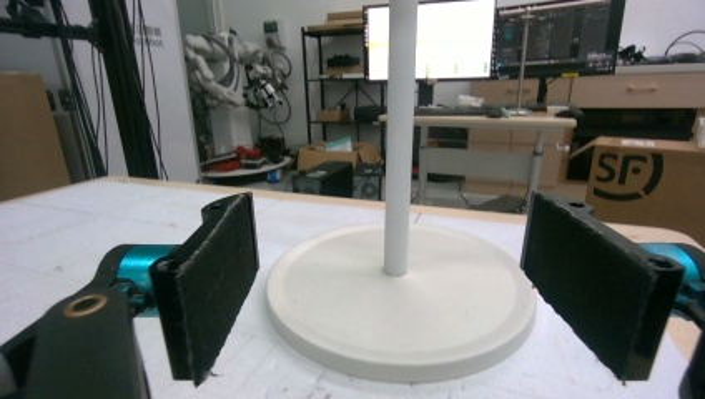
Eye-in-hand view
> Quick one: depth of the spot at (x=364, y=369) in centimetres?
20.4
> Less than 1.9 cm between the lens and the spot at (x=62, y=346)?
No
> Depth reading at the spot at (x=47, y=243) in centimetres?
39.7
> Quick one: the spot at (x=616, y=330) nearer the lens than the spot at (x=308, y=143)?
Yes
